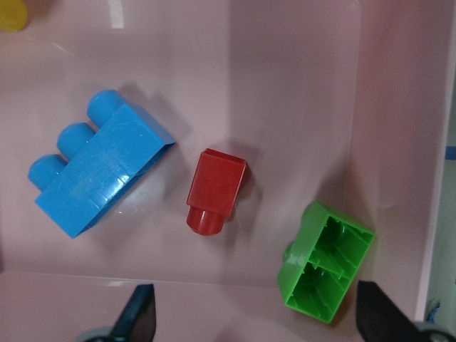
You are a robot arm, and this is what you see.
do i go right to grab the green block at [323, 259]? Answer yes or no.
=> yes
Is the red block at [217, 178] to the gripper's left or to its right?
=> left
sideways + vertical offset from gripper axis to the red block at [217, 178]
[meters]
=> left 0.020 meters and up 0.046 meters
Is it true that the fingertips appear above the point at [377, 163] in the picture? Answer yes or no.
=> no
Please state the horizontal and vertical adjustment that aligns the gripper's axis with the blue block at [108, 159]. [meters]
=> left 0.092 meters and up 0.058 meters
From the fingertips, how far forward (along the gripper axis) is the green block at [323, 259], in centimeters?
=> about 4.7 centimeters
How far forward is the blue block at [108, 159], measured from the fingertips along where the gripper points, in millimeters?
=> about 67 millimeters
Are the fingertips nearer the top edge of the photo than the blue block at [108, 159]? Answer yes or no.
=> no
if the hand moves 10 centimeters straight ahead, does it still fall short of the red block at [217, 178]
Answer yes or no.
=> no
